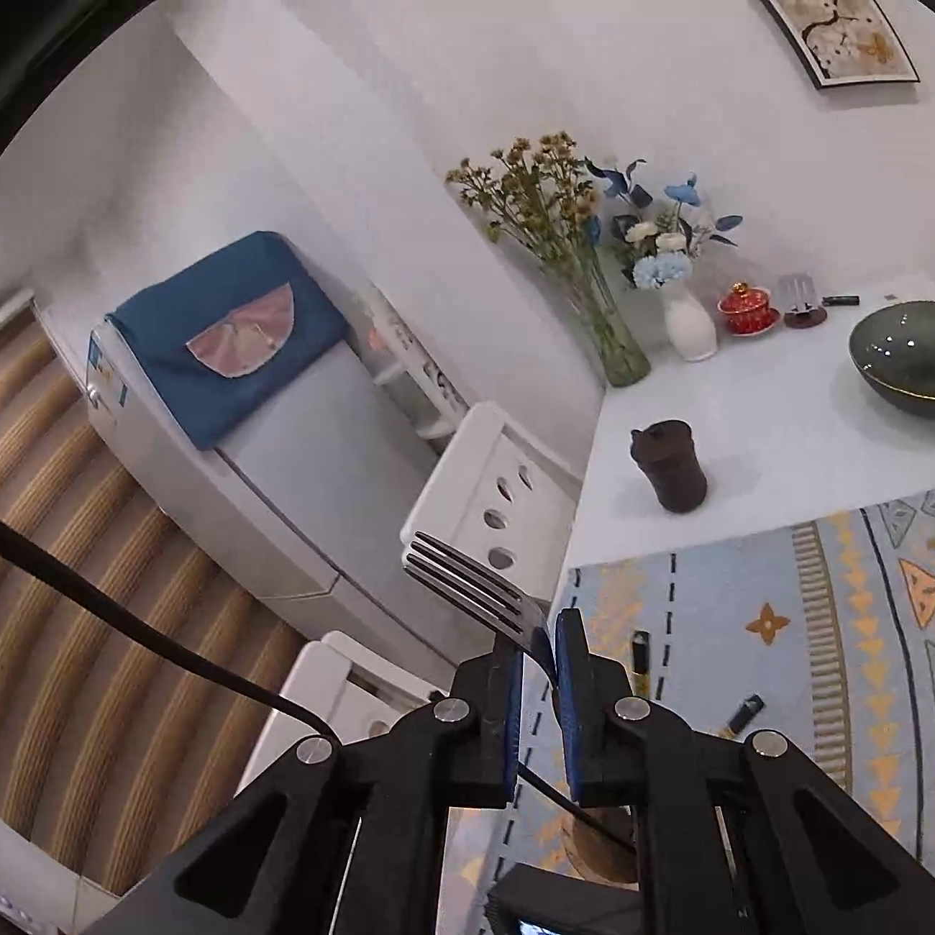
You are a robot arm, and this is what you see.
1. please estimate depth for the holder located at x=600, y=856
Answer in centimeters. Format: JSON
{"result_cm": 19.4}
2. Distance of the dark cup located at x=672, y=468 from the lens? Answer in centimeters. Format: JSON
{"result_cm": 47.9}
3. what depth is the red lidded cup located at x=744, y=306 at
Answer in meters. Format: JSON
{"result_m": 0.674}
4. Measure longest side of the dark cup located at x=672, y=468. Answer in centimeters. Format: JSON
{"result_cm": 11.5}
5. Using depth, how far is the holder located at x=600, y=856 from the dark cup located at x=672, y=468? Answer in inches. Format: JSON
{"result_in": 15.5}
